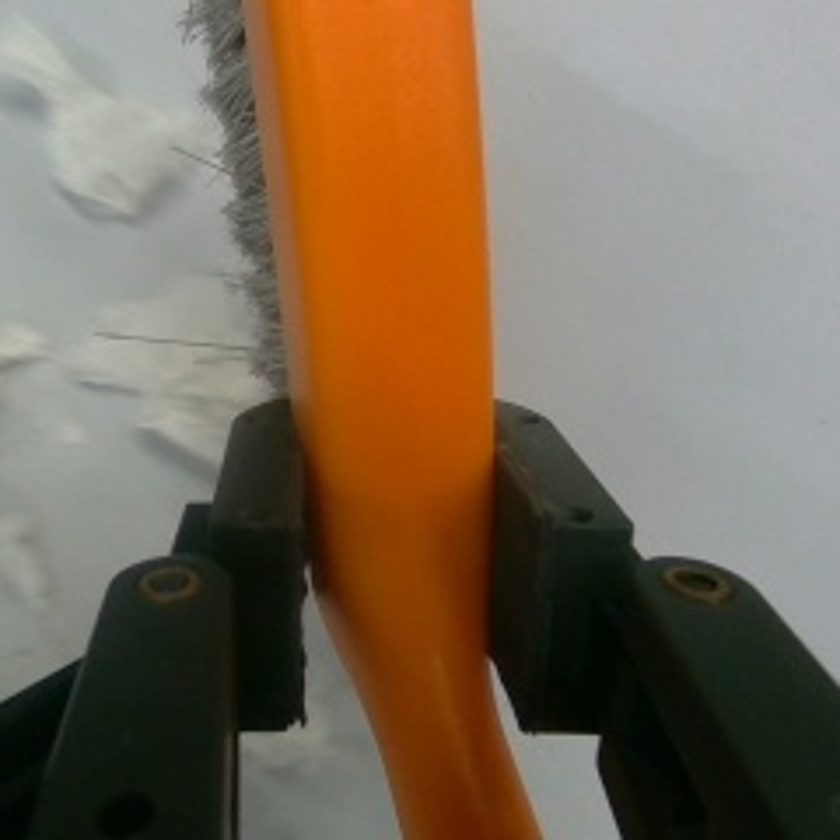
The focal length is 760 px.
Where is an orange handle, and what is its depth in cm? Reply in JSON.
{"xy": [362, 61], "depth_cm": 7.6}
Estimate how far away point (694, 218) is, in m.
0.205
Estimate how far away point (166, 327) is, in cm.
20.5
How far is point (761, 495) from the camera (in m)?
0.183
